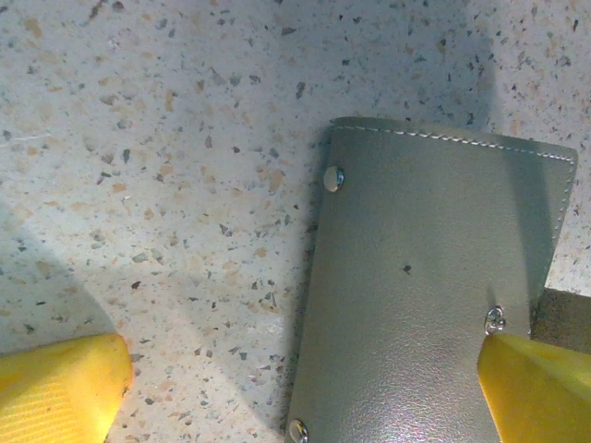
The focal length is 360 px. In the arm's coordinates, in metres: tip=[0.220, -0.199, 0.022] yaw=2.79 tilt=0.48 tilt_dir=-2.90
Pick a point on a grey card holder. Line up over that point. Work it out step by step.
Grey card holder: at (440, 223)
Where the gripper would land: (281, 327)
Offset right in the image ≈ 0.034 m
Offset up in the image ≈ 0.034 m
Image right, in the arm's axes = (cos(yaw), sin(yaw)) = (cos(2.79), sin(2.79)) = (-0.939, 0.344)
Image up, in the arm's axes = (-sin(yaw), cos(yaw)) = (-0.344, -0.939)
Move = offset right × image right + offset up × image up = 0.034 × (-0.939, 0.344) + 0.034 × (-0.344, -0.939) = (-0.044, -0.020) m
Goal = tip + move = (0.220, -0.199) + (-0.044, -0.020) = (0.176, -0.219) m
Distance to move = √((-0.044)² + (-0.020)²) = 0.048 m
Lined up before moving (within 0.02 m)? 0.048 ≥ 0.02, so no
